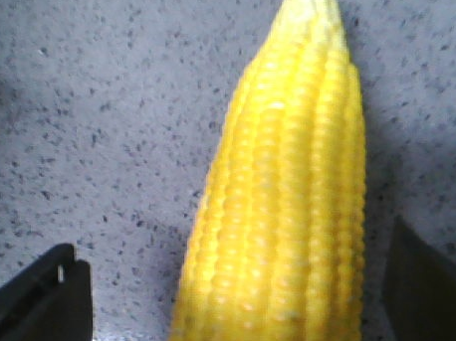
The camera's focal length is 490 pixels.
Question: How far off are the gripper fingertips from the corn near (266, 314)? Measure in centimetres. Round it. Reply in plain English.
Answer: The distance from the fingertips to the corn near (266, 314) is 1 centimetre.

